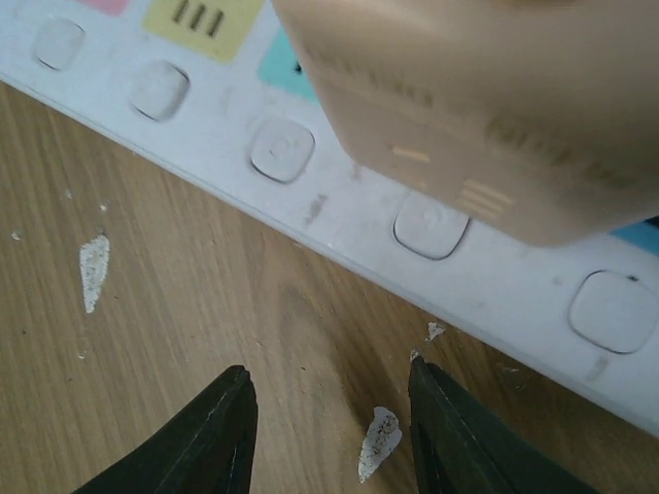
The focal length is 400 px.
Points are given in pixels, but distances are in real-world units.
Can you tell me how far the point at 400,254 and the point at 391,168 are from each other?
1.03 inches

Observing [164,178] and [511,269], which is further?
[164,178]

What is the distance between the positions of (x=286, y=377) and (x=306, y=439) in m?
0.02

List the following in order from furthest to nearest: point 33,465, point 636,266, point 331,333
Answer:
point 33,465, point 331,333, point 636,266

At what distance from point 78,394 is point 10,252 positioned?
0.209 feet

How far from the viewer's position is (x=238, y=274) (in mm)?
134

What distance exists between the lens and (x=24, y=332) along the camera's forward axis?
0.501ft

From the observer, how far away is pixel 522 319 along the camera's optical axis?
108mm

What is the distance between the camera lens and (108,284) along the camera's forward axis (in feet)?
0.48

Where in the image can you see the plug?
(484, 103)

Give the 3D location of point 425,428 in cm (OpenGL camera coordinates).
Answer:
(2.0, -3.8, -8.5)

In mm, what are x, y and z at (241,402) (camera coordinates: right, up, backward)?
(-19, -33, -85)

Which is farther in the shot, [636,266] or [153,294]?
[153,294]

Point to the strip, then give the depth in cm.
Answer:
[309,154], 12.3 cm

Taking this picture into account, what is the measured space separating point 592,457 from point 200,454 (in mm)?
103

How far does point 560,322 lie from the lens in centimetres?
10.5

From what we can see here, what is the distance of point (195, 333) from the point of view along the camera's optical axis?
13.6 cm

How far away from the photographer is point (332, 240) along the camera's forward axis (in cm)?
12.1

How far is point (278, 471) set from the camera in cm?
12.5
